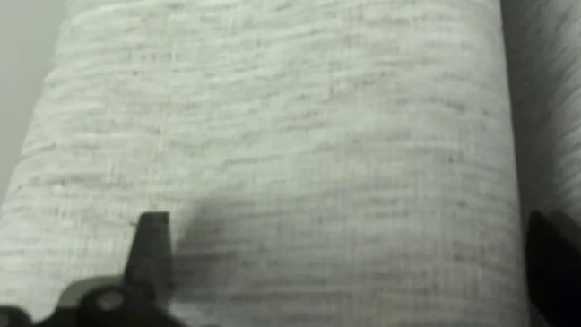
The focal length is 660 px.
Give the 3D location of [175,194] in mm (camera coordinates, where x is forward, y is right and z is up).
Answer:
(169, -30, -8)

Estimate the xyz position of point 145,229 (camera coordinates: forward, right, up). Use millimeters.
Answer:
(142, -32, -15)

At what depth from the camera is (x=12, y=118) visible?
5.382 feet

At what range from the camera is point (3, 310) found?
0.107 m

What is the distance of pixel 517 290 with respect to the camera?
16.5 centimetres

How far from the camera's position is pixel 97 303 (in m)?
0.111

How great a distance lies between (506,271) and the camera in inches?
6.43

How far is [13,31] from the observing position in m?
1.728

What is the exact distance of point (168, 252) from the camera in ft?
0.466

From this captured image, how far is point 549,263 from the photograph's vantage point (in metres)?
0.155

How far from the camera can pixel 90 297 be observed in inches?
4.43
